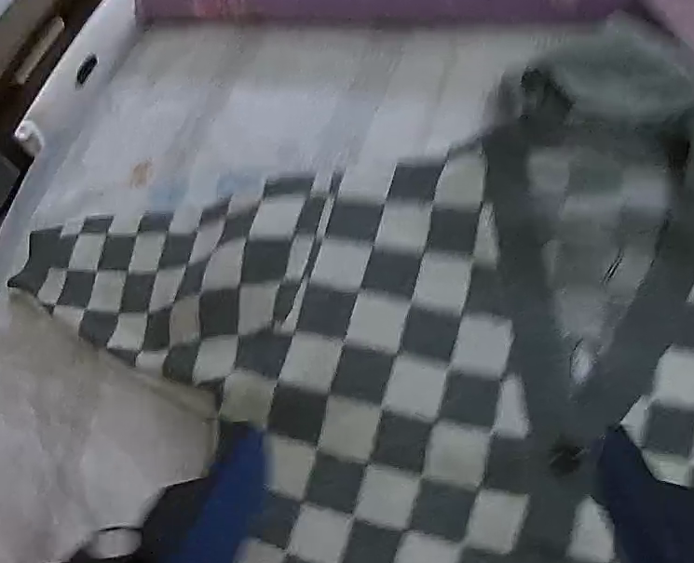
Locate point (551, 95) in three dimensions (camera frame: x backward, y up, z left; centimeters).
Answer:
(-50.5, 18.0, -19.1)

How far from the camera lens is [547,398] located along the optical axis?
0.412 meters

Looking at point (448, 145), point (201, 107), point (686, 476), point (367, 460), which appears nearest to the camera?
point (686, 476)

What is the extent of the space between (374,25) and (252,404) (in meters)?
0.472

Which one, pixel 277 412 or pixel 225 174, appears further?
pixel 225 174

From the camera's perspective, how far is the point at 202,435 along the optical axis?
20.29 inches

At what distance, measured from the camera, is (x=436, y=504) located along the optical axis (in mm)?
411

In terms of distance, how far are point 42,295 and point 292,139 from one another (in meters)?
0.368

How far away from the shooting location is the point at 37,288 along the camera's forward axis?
66.5 cm

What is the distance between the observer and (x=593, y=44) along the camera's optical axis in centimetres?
50.7

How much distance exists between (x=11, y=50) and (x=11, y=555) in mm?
1299

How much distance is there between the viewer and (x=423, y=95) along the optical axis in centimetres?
59.1

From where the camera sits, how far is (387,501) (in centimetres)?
42.5

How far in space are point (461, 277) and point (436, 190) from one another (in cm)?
9.2

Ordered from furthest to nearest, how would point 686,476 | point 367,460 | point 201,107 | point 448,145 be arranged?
point 201,107 → point 448,145 → point 367,460 → point 686,476

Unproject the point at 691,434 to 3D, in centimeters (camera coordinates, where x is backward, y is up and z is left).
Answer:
(-36.3, -11.5, -25.3)

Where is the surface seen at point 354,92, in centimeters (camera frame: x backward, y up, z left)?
(-62.7, 21.3, -0.5)

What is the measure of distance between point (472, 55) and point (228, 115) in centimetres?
30.1

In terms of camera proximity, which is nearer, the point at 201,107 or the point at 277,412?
the point at 277,412

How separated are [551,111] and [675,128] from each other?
11.9 cm

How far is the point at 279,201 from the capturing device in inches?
22.66

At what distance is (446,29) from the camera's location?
625 millimetres

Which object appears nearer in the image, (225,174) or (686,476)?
(686,476)
